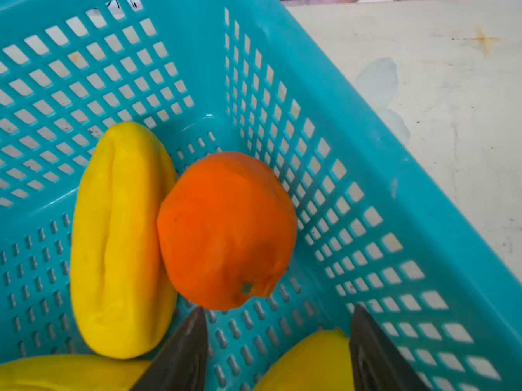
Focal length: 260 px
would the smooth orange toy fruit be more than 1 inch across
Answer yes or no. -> Yes.
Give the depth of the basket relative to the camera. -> ~6.0 inches.
